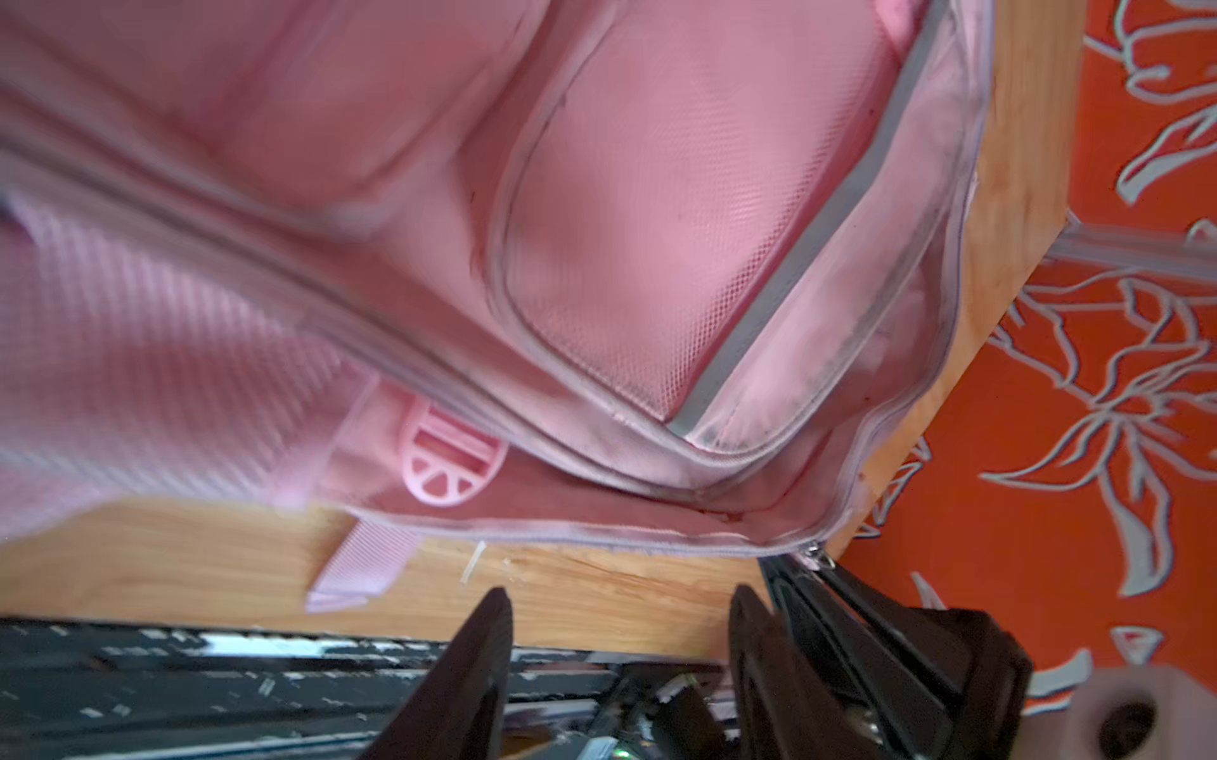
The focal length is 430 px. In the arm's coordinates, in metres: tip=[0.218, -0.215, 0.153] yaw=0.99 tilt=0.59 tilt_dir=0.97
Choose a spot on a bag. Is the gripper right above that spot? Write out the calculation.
Bag: at (593, 230)
Going straight down, the gripper lands at: (502, 445)
Gap right in the picture ≈ 0.037 m
Gap up in the picture ≈ 0.062 m
Picture right, in the arm's axes = (cos(yaw), sin(yaw)) = (cos(0.99), sin(0.99)) = (0.549, 0.836)
Picture up, in the arm's axes = (-sin(yaw), cos(yaw)) = (-0.836, 0.549)
Move = gap right · picture right + gap up · picture up = 0.037 · (0.549, 0.836) + 0.062 · (-0.836, 0.549) = (-0.032, 0.065) m
Goal = tip + move = (0.218, -0.215) + (-0.032, 0.065) = (0.186, -0.150) m
Length of the move = √((-0.032)² + 0.065²) = 0.072 m
Lined up (within 0.02 m)? 0.072 ≥ 0.02, so no
